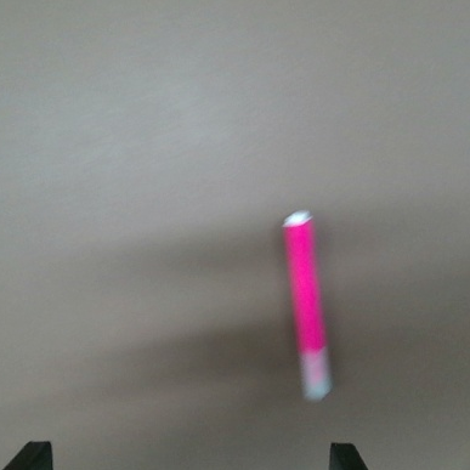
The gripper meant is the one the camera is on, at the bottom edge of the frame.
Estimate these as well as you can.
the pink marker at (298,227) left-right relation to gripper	Right.
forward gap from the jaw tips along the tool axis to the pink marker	0.157 m.
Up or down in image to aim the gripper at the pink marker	Up.
